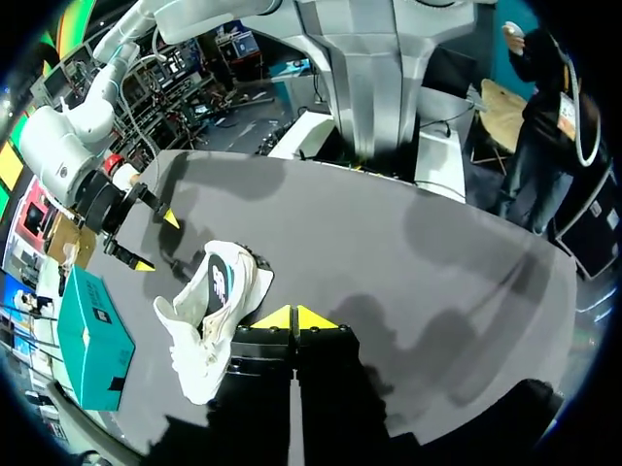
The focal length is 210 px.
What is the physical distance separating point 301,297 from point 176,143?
106.84 inches

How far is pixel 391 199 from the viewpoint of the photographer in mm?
376

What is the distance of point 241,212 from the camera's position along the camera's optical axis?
0.44 m

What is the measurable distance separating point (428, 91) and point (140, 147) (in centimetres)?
257.6

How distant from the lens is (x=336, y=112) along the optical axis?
685 mm

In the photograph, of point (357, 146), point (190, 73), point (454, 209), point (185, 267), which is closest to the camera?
point (454, 209)

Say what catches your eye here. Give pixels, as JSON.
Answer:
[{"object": "sneaker", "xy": [209, 315]}]

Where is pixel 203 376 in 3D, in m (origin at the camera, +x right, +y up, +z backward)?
(-0.155, -0.222, -0.231)

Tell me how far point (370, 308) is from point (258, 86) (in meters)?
3.85

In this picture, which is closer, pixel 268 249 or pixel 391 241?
pixel 391 241

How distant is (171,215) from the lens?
298 millimetres

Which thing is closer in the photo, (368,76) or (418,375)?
(418,375)

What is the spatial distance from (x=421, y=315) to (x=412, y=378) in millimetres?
103

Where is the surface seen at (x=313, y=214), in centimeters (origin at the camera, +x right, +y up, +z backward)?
(1.8, 3.6, -39.8)

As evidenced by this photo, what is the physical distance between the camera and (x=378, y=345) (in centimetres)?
26.0

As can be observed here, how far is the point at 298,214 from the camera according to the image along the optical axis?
40.5 centimetres

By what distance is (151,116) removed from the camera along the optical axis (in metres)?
1.57

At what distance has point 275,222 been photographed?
0.41 meters
